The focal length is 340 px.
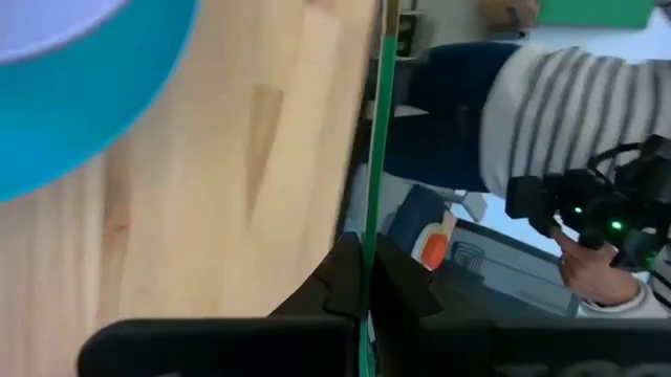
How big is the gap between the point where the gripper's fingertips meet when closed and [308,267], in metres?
0.269

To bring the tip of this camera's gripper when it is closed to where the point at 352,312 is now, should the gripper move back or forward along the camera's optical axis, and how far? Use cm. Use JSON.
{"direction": "back", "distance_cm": 5.0}

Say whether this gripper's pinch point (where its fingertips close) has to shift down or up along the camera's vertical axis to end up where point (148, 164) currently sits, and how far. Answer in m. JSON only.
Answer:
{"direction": "up", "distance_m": 0.035}

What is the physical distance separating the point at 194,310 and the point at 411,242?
1442 mm

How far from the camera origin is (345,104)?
34.1 cm

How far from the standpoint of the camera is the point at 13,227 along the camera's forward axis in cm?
16.4

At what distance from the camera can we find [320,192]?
347mm

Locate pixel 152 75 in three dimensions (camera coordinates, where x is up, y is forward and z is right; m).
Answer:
(0.061, 0.176, -0.097)

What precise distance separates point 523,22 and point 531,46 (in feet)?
10.012

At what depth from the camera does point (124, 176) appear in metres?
0.198

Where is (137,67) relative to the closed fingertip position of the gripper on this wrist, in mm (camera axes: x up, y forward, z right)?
(84, 66, -115)

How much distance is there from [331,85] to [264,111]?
0.268ft

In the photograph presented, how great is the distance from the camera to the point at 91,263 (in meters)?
0.196

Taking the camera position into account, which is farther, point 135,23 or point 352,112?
point 352,112

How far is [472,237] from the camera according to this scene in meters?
1.940

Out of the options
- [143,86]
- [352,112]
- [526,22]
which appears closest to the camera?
[143,86]

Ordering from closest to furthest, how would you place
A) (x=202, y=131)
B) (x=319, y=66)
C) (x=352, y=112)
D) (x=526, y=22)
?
(x=202, y=131) → (x=319, y=66) → (x=352, y=112) → (x=526, y=22)

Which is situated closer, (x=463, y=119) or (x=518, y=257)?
(x=463, y=119)

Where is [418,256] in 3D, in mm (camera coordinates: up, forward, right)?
(-317, 1669, 397)

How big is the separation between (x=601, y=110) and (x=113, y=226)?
2.468 ft

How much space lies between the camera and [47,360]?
192 mm

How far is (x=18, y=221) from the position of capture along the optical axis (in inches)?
6.50

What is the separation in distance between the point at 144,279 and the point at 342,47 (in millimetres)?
251

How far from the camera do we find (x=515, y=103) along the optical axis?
2.232 feet

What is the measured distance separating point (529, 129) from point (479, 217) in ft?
4.081

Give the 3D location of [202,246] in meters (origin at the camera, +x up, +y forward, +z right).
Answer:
(-0.041, 0.254, -0.101)

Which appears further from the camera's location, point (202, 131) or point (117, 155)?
point (202, 131)
